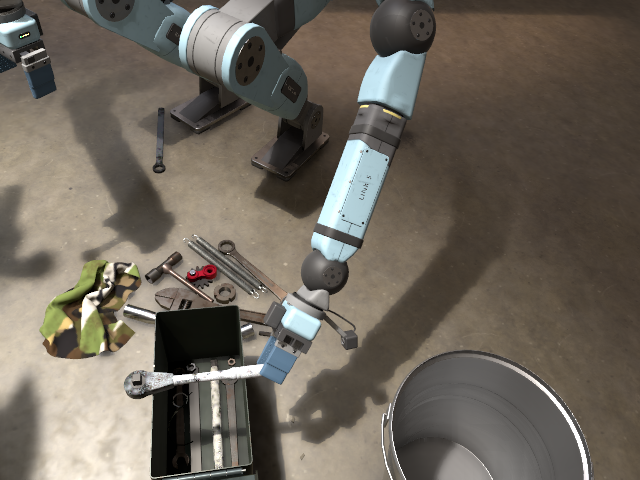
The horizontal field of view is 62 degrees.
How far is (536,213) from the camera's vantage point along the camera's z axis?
1.429 metres

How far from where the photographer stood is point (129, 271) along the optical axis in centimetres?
115.4

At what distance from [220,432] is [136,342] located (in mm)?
265

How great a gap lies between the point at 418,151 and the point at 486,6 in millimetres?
1116

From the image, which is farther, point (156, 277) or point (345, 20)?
point (345, 20)

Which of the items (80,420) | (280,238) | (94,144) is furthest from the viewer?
(94,144)

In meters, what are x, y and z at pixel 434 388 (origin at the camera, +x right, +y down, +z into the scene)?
(0.187, 0.242, 0.867)

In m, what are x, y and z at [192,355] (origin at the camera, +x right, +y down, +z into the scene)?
(-0.248, 0.224, 1.033)

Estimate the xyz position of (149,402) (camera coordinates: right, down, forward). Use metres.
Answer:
(-0.315, 0.300, 0.982)

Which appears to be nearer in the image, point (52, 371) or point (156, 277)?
point (52, 371)

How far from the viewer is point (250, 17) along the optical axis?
97.4cm

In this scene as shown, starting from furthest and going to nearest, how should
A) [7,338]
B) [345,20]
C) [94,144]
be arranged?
[345,20] > [94,144] > [7,338]

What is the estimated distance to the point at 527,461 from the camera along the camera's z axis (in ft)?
2.794

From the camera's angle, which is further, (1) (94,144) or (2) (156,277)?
(1) (94,144)

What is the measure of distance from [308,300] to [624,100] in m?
1.618

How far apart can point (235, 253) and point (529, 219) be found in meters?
0.778

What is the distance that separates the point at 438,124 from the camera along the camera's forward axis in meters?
1.662

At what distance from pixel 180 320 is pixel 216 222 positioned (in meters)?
0.405

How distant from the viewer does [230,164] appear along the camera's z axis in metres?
1.444

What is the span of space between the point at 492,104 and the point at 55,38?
1.480 metres

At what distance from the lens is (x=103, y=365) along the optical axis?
1.022m

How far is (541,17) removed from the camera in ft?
7.408

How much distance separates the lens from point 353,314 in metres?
1.156
